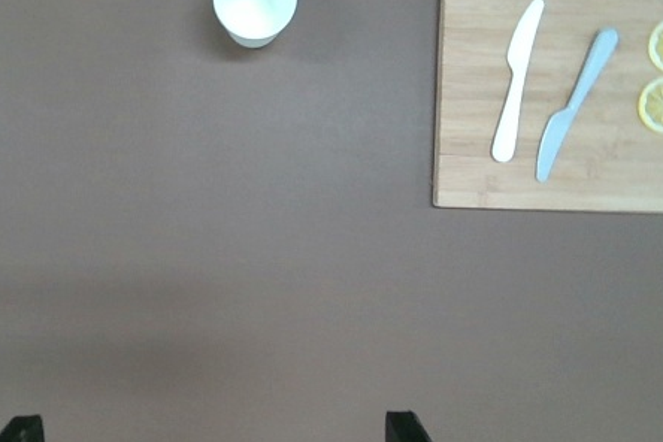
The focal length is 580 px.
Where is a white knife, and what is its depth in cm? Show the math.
Pixel: (523, 39)
Edge pixels: (498, 161), (531, 3)
Size in the image = √((531 − 498)² + (161 − 3)²) = 161 px
Actual size ≈ 16.8 cm
Distance from the camera = focal length × actual size / size in the image = 580 × 16.8 / 161 = 60.5 cm
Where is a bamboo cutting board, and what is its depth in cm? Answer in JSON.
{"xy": [615, 165], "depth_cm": 60.9}
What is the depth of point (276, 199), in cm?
62.0
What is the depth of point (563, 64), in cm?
60.2
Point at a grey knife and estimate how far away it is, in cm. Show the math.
Pixel: (605, 42)
Edge pixels: (536, 172), (610, 29)
Size in the image = √((610 − 536)² + (172 − 29)²) = 161 px
Actual size ≈ 16.6 cm
Distance from the camera = focal length × actual size / size in the image = 580 × 16.6 / 161 = 59.8 cm
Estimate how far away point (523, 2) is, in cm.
59.9
